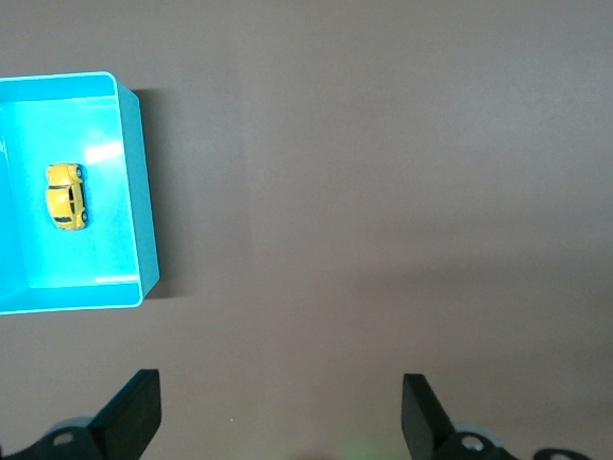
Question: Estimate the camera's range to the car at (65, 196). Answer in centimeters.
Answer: 62.5cm

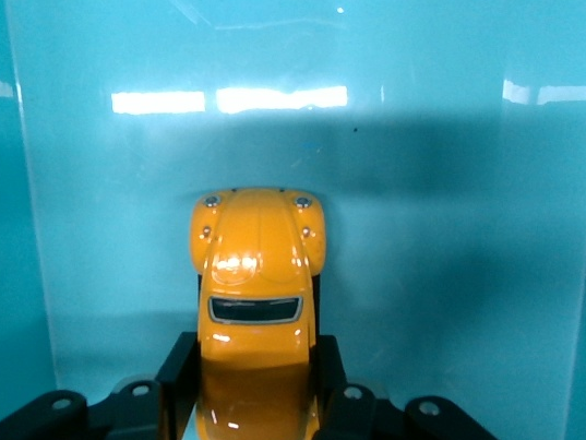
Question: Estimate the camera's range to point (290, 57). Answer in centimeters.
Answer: 15.5cm

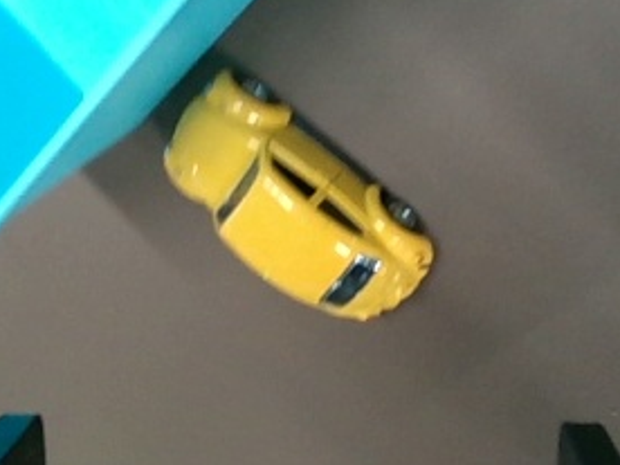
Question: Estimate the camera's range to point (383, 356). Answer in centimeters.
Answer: 34.6cm

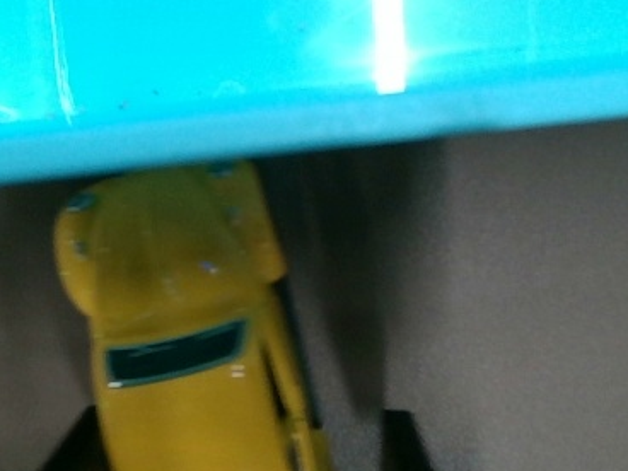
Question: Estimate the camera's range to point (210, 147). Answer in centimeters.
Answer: 6.5cm

